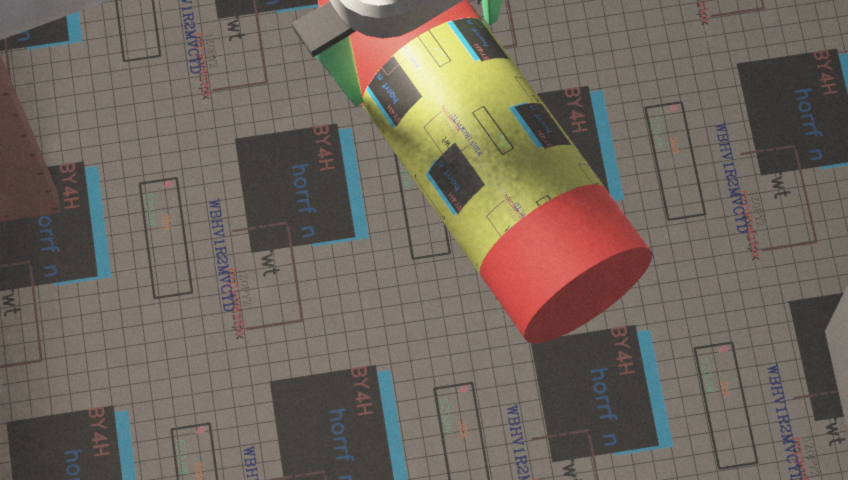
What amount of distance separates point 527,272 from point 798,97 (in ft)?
4.18

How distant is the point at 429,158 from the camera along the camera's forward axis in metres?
1.22

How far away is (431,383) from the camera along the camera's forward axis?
7.616 feet

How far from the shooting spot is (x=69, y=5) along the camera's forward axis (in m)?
0.96

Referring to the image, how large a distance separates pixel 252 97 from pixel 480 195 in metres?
1.24

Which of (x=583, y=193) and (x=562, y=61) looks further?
(x=562, y=61)

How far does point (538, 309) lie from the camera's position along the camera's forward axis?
1188 millimetres

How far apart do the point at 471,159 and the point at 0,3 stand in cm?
32.9

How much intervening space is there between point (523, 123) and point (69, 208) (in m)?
1.23

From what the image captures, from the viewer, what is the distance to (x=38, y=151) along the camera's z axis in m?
2.26

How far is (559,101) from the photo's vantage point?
2416 millimetres

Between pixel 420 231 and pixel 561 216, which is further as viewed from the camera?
pixel 420 231

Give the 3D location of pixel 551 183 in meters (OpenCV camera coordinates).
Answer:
(0.062, -0.027, 1.199)

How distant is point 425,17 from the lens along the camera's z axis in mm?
1149

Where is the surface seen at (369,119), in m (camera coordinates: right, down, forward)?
(-0.053, -0.118, 2.411)

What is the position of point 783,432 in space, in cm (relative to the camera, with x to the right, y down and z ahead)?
(33.6, 18.0, 230.3)

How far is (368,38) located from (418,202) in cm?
114.4

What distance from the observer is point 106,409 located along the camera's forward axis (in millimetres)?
2315

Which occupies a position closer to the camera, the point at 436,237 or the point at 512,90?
the point at 512,90

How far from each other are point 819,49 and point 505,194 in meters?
1.29

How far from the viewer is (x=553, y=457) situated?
2297 millimetres
